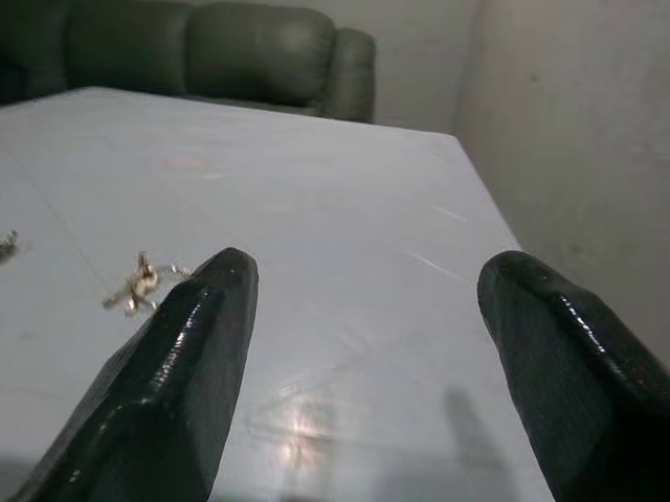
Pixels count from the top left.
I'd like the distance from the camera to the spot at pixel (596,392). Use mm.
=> 60 mm.
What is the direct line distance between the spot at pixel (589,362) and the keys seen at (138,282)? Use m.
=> 0.278 m.
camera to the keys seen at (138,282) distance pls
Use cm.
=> 28.3 cm.
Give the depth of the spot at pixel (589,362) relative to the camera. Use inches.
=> 2.4 in.
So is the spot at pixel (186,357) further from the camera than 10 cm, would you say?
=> No.
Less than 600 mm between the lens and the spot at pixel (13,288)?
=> Yes.
